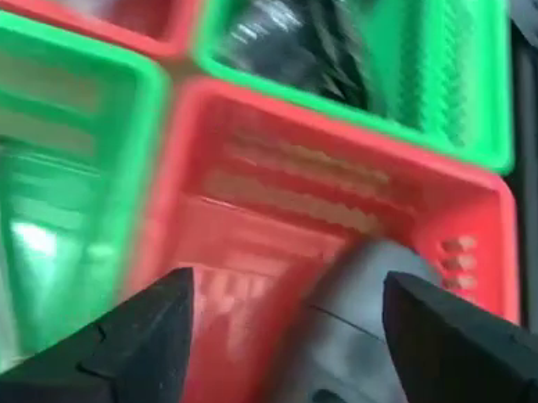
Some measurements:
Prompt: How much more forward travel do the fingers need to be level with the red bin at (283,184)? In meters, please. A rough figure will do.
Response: 0.06 meters.

